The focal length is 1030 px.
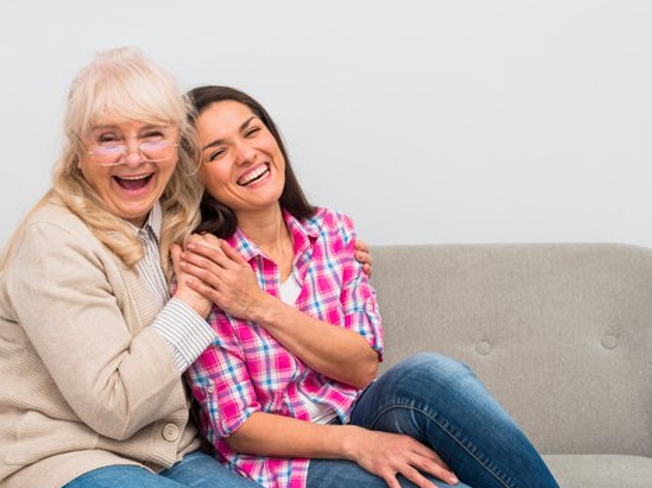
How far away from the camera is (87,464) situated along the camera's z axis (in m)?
1.63

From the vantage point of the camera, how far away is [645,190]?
2.68m

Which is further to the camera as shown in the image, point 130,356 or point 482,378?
point 482,378

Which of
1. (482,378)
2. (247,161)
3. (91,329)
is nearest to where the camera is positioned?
(91,329)

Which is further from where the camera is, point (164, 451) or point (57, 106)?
point (57, 106)

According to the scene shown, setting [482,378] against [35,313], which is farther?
[482,378]

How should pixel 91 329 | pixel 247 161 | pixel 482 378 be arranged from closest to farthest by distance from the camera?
pixel 91 329 < pixel 247 161 < pixel 482 378

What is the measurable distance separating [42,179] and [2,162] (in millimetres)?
102

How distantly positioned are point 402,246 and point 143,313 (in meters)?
0.78

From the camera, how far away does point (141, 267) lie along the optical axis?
6.02ft

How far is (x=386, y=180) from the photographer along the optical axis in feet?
8.48

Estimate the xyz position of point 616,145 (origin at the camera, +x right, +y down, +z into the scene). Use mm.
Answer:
(739, -250, 2645)

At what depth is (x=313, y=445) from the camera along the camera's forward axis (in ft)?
5.99

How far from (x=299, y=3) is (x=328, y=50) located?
0.44 ft

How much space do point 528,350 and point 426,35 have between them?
811 millimetres

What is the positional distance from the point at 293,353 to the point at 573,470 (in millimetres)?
625

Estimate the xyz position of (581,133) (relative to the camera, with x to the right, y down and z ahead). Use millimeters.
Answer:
(646, -281, 2629)

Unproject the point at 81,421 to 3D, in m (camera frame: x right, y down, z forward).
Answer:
(-0.40, 0.29, 1.70)

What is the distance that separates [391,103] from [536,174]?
42cm

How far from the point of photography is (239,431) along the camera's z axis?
1855mm

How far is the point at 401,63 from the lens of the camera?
254 cm

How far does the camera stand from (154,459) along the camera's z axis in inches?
68.6

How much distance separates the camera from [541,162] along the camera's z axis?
8.62ft
